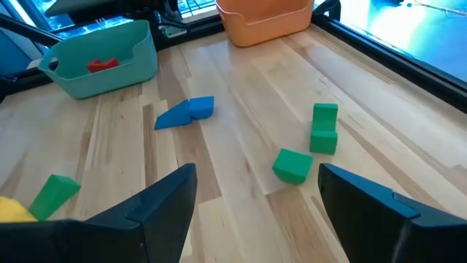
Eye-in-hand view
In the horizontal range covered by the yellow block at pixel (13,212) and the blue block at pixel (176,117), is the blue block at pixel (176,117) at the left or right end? right
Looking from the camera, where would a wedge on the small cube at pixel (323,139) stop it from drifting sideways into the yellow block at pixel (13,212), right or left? left
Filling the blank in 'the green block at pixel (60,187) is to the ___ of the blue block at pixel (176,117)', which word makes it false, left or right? right
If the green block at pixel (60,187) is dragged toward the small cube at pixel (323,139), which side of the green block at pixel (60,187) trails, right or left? left
